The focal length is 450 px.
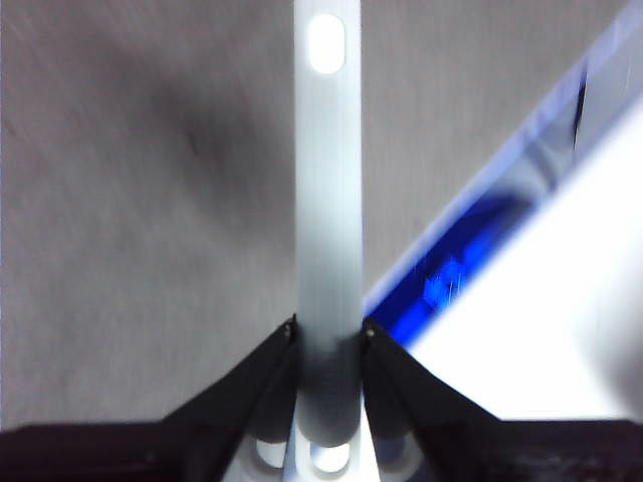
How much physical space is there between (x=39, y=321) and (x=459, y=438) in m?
0.301

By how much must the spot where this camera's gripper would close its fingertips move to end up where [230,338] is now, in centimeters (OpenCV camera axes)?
(-6.2, 3.4, 15.4)

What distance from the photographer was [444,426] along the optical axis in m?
0.069

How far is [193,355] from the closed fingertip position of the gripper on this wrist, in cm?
18.1

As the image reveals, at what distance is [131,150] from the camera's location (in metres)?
0.290

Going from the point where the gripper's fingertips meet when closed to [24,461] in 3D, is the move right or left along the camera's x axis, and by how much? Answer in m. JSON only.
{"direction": "left", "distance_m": 0.035}

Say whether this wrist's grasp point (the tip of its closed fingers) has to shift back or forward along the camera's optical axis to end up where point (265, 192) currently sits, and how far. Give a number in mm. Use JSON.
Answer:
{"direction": "forward", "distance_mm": 158}

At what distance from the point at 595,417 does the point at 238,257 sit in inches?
10.05

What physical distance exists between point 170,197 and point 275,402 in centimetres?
21.8

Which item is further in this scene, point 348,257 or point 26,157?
point 26,157

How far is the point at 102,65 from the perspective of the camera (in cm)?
29.2

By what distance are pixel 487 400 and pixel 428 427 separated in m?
0.250

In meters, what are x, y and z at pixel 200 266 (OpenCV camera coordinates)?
(-0.081, 0.016, 0.288)

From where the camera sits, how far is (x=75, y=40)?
292 millimetres

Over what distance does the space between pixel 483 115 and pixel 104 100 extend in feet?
0.791

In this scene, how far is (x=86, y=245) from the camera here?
0.288 metres

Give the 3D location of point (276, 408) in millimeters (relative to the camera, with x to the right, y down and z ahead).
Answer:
(-12, 38, 103)

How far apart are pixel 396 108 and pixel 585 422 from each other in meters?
0.259

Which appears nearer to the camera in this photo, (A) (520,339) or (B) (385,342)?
(B) (385,342)

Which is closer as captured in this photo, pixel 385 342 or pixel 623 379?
pixel 385 342

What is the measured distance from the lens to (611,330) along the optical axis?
300mm

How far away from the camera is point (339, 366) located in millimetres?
114

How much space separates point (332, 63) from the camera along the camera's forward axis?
109 millimetres

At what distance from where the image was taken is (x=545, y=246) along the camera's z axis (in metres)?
0.302

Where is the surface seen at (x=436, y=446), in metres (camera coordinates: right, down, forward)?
(0.016, 0.031, 0.070)
